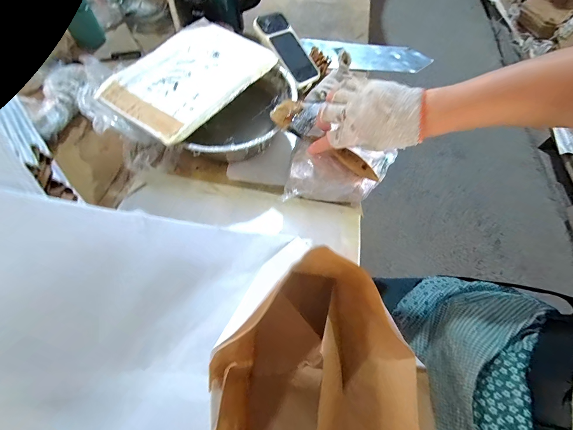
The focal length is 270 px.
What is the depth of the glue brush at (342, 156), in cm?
40.5
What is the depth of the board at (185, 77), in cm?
45.3
